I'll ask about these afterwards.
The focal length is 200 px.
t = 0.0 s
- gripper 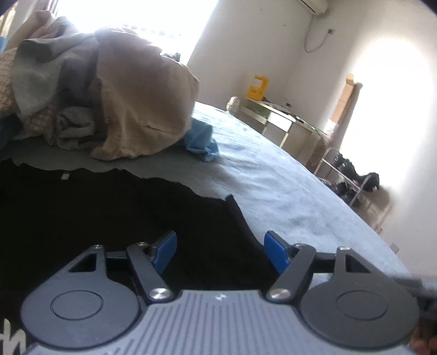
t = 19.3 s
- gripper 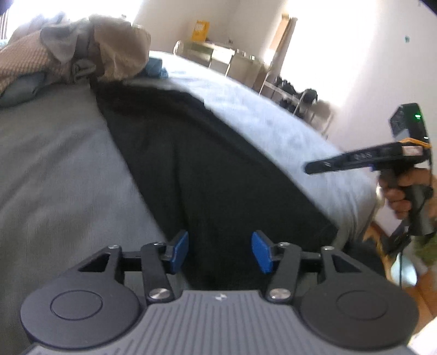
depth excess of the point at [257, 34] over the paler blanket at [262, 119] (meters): 1.3
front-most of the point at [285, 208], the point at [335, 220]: point at [285, 208]
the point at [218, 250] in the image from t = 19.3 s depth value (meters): 0.2
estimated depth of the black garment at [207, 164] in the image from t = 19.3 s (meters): 0.3
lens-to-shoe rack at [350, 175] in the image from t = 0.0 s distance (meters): 1.4
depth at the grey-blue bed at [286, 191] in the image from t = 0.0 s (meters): 0.5
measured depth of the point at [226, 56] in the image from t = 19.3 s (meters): 1.7
